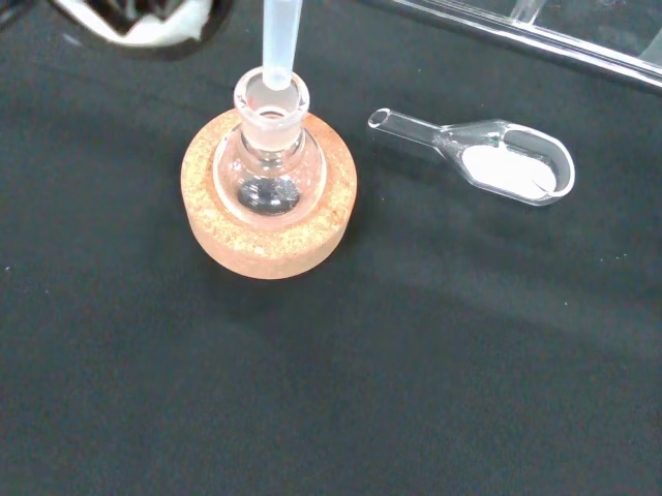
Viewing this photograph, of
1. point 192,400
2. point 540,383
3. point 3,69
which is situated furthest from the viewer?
point 3,69

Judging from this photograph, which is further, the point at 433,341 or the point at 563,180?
the point at 563,180

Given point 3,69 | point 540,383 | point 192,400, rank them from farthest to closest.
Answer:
point 3,69
point 540,383
point 192,400

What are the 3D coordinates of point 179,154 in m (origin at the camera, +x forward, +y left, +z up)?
(0.315, 0.077, 0.047)

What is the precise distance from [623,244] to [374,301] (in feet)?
0.447

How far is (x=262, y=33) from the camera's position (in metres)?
0.349

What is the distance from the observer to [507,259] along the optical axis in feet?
1.043

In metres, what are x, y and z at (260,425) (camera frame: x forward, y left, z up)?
(0.273, 0.032, -0.076)

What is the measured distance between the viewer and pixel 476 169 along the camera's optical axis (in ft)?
1.069

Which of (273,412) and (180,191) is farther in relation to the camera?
(180,191)

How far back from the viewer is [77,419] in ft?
0.867

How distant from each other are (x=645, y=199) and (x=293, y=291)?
0.648 ft

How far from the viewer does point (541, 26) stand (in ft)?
1.228

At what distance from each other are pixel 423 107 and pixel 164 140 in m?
0.138

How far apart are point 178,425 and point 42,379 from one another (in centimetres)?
6.0

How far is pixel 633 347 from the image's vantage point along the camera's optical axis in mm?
310

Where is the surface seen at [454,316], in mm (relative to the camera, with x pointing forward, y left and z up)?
(303, -58, -33)

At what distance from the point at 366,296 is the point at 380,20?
6.55 inches

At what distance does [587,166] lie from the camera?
0.345m

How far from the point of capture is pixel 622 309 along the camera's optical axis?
31.6cm

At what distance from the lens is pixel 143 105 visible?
0.322 metres

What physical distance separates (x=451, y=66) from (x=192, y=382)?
0.727ft
